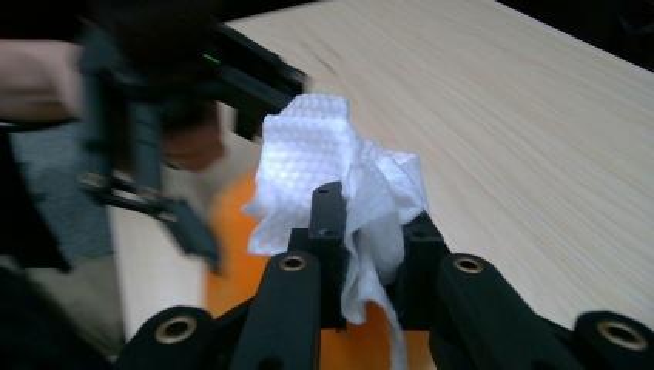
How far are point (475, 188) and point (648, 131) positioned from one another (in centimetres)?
20.4

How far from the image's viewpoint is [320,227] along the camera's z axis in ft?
0.25

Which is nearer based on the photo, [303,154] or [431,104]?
[303,154]

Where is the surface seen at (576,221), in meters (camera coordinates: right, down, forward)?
(0.198, 0.029, 0.264)

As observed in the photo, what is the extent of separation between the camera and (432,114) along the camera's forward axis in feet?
1.16

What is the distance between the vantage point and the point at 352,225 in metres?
0.08

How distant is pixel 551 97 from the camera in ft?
1.21

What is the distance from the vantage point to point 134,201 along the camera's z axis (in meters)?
0.14

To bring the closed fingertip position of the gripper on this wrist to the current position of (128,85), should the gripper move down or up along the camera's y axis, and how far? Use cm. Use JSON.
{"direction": "up", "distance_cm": 5.0}

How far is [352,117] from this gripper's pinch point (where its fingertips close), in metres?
0.25

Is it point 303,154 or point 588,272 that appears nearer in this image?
point 303,154

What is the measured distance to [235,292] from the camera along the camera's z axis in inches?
4.19

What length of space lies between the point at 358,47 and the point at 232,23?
19.9cm

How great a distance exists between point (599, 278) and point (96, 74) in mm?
325

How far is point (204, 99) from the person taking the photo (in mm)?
176

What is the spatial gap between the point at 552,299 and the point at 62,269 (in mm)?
431

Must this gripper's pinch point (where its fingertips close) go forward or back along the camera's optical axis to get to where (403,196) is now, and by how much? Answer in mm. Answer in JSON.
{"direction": "back", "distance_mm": 26}

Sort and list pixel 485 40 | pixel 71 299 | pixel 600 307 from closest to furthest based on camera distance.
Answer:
pixel 600 307
pixel 71 299
pixel 485 40

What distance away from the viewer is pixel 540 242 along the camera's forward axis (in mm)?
252

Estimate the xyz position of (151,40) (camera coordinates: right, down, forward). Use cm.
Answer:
(-7.9, -6.6, 15.1)

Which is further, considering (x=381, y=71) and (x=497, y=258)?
(x=381, y=71)

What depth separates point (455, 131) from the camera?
33.5 cm

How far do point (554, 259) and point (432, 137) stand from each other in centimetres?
14.6

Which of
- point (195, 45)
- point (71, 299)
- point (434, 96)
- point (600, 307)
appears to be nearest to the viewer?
point (195, 45)

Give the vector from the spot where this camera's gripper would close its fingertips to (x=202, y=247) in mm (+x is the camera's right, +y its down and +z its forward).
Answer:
(-55, 17, 13)

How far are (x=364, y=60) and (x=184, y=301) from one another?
34.0 cm

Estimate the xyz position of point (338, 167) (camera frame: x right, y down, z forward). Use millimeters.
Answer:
(4, -5, 99)
